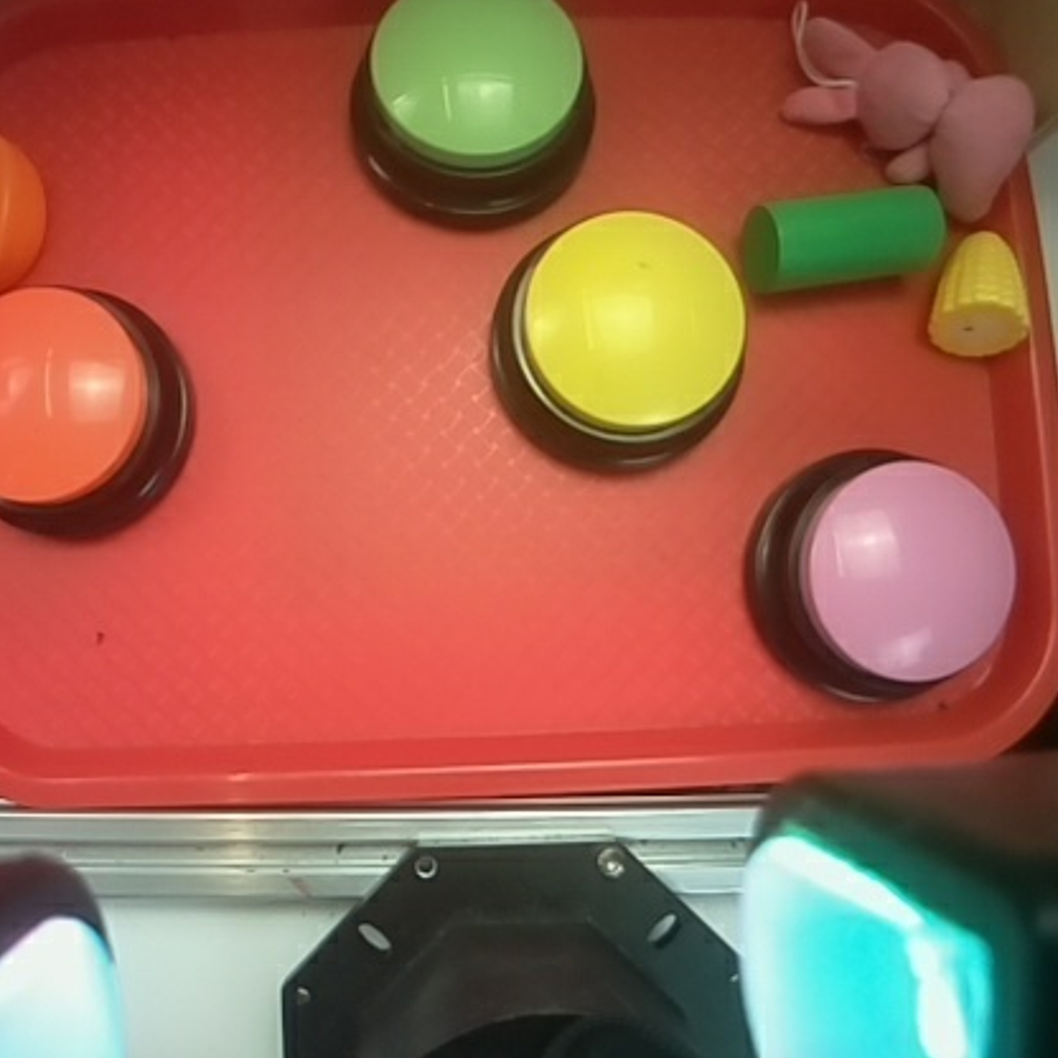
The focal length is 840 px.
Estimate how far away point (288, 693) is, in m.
0.30
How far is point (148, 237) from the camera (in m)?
0.31
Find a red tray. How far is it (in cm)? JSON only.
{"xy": [380, 626], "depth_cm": 30.4}
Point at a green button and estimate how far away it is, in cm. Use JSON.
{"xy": [474, 80], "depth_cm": 27.5}
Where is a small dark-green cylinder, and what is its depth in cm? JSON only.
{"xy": [840, 240], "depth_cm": 27.6}
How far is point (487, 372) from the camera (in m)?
0.31
